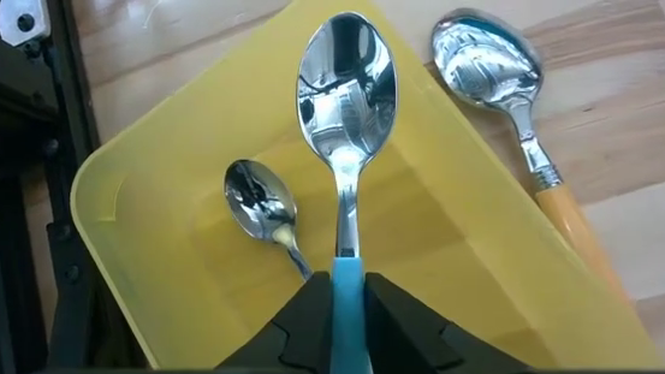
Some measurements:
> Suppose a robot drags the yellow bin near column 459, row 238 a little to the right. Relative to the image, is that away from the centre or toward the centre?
away from the centre
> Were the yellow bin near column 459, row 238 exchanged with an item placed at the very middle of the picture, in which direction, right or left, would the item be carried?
right
